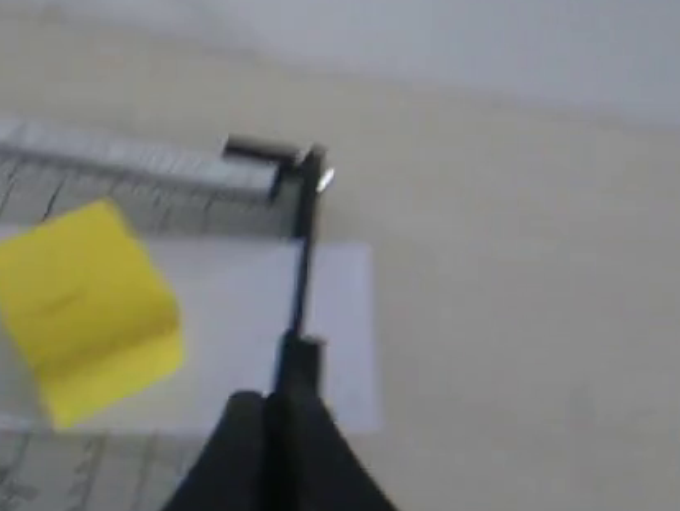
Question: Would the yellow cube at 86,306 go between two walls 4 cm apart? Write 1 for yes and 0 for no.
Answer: 0

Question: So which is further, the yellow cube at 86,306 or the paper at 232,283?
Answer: The paper sits farther back.

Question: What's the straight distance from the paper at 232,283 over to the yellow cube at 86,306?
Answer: Approximately 9.5 cm.

